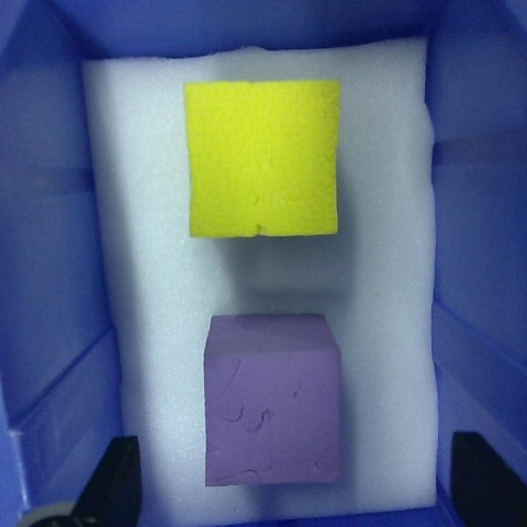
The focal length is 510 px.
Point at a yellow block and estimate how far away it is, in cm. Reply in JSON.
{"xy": [262, 137], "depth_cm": 19.4}
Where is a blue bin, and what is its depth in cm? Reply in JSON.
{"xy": [514, 96], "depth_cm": 17.7}
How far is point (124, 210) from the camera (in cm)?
26.1
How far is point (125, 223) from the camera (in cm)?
26.2
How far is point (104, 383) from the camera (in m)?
0.25
